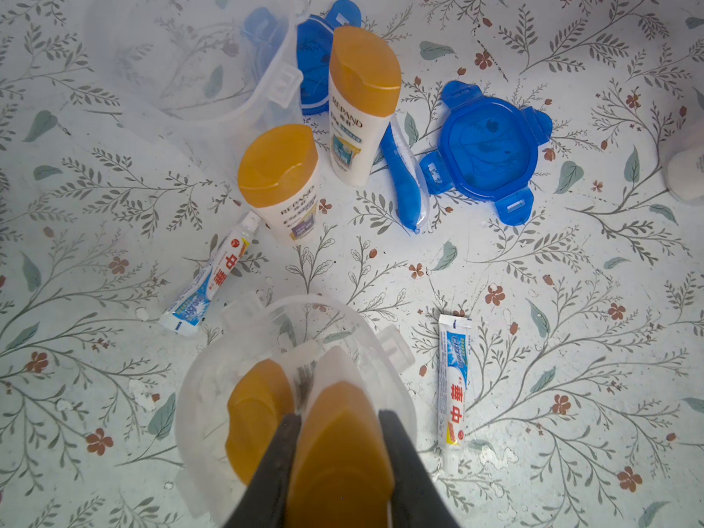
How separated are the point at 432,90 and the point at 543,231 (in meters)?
0.15

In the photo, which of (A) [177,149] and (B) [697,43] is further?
(B) [697,43]

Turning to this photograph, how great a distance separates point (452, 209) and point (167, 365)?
26.0cm

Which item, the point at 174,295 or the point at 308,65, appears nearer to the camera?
the point at 174,295

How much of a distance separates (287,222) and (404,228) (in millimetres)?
108

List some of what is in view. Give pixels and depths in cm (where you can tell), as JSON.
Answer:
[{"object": "bench", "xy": [584, 366], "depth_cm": 24.4}, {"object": "bottle", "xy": [340, 457]}, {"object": "clear jar", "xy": [204, 378]}]

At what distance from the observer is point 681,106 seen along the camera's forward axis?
0.27 meters

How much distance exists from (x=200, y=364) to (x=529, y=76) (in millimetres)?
365

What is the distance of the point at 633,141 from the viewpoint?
0.27 metres

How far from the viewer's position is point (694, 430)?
0.797 feet

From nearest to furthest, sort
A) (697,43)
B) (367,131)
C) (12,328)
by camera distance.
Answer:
(367,131) → (12,328) → (697,43)

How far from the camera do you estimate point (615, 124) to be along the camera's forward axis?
26.9 centimetres

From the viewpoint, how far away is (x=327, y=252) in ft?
0.80

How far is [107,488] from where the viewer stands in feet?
0.72

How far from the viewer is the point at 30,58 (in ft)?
0.82

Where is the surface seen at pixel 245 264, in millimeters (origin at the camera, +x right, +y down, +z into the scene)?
(-88, 0, 241)

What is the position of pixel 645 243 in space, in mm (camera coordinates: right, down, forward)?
(250, -17, 257)

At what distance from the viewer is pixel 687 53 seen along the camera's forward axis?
0.28 m
